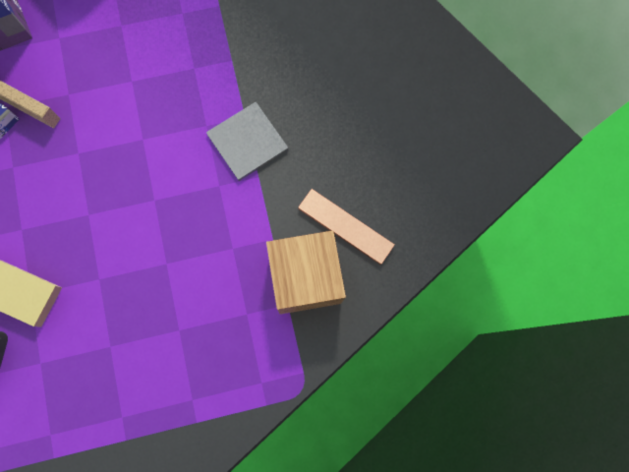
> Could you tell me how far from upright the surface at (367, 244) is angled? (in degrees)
90 deg.
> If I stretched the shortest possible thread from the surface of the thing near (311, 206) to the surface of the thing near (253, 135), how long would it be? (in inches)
1.5 inches.
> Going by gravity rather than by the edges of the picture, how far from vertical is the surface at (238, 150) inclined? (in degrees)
90 deg.
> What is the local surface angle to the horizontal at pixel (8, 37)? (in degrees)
90 deg.
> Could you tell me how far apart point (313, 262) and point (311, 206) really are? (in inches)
2.6 inches.
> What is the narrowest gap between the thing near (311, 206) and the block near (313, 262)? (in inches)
0.3 inches.
